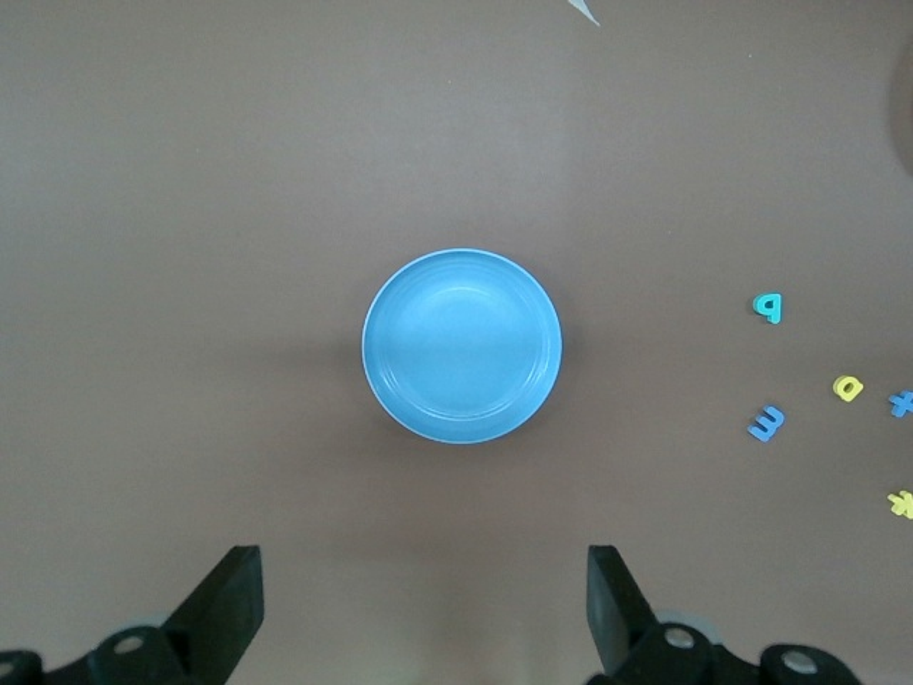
The horizontal and vertical correction to target the blue plate at 461,338 is 0.010m to the right and 0.037m up.
Counting only the direction the gripper points, the blue plate at 461,338 is ahead of the jaw tips by 0.405m.
